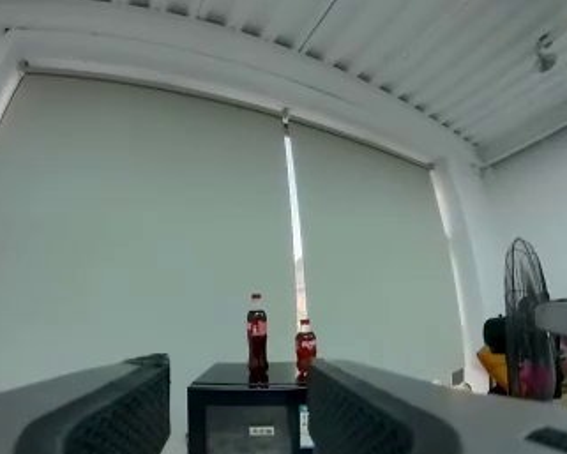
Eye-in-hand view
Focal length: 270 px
The depth of the surface at column 373, row 48 is 1703 millimeters.
The surface at column 45, row 325 and the surface at column 317, row 156 are 1841 millimeters apart.
Measured from the camera, the surface at column 317, row 156 is 1850 millimeters away.
In terms of distance to the camera, between the surface at column 45, row 325 and the surface at column 73, row 101 the larger belongs to the surface at column 73, row 101.
The camera is separated from the surface at column 124, row 13 by 1114 millimeters.
Measured from the camera, the closer of the surface at column 151, row 324 and the surface at column 453, row 279 is the surface at column 151, row 324.
